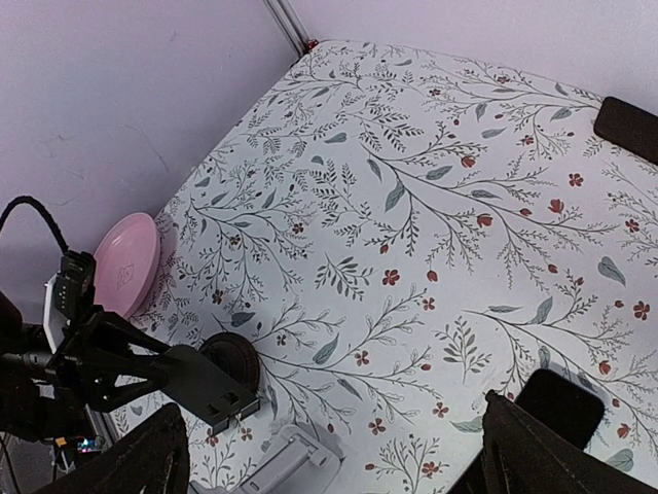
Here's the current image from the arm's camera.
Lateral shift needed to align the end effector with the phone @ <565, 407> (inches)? right by 6.9
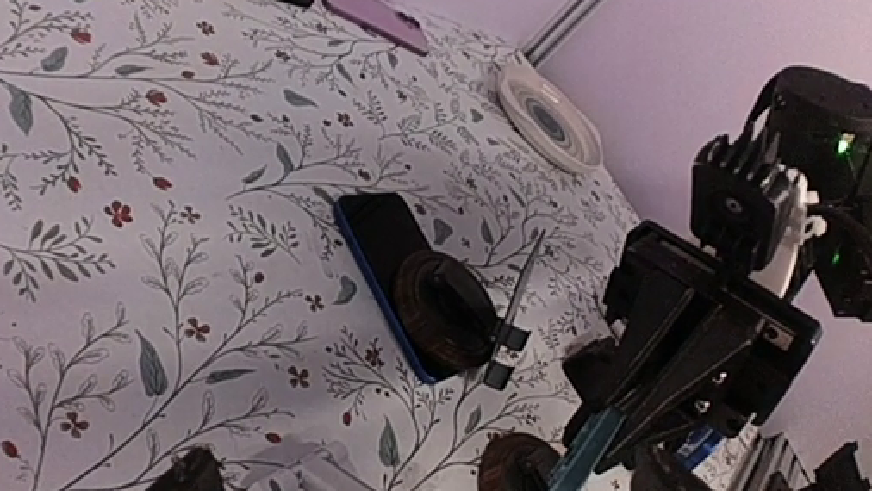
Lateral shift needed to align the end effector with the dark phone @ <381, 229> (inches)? left by 1.3
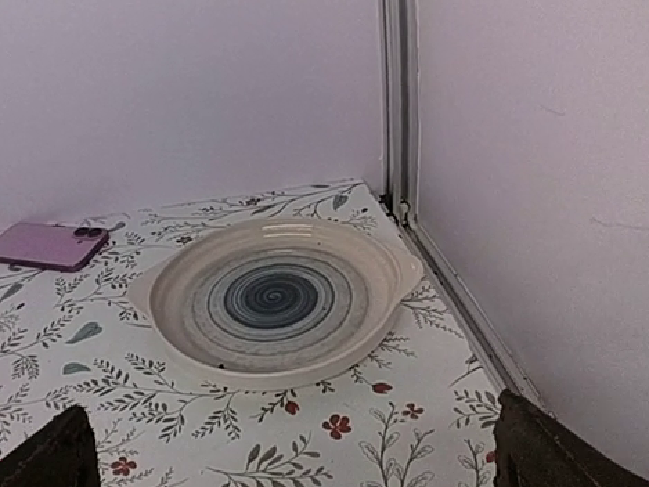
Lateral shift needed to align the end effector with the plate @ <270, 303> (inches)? left by 0.6
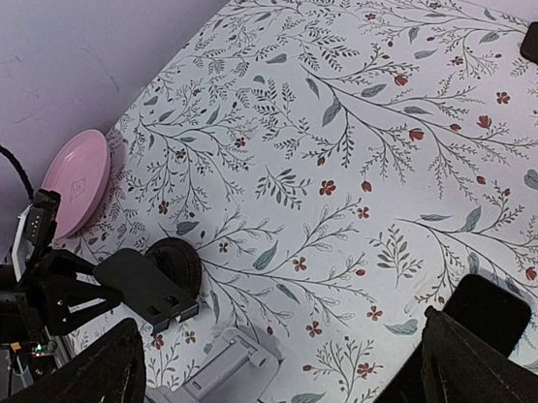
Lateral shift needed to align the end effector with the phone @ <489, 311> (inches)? right by 6.5
